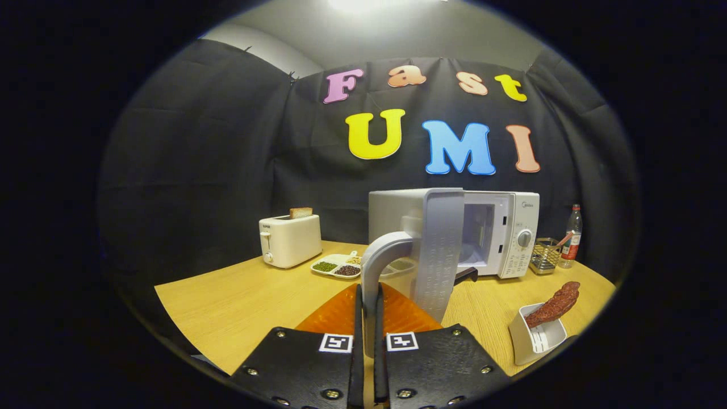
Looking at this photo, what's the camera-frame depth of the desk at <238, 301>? Looks like 11.1in.
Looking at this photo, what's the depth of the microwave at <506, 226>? Looks like 12.3in.
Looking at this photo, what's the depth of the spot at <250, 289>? Looks like 13.5in.
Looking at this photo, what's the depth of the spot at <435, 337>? Looks like 2.4in.
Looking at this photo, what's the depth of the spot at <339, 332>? Looks like 2.9in.
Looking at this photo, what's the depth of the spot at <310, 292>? Looks like 14.3in.
